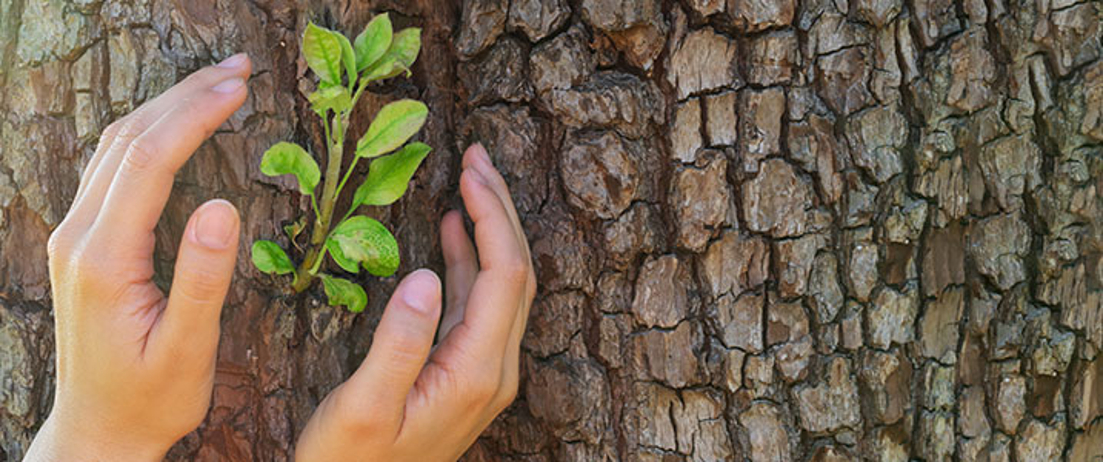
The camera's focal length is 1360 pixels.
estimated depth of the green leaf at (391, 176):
0.577 m
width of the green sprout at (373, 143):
0.061 m
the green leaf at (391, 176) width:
0.019 m
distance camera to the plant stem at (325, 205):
0.573 m
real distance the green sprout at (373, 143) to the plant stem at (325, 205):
0.034 m
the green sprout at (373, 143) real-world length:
0.120 m
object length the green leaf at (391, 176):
0.041 m
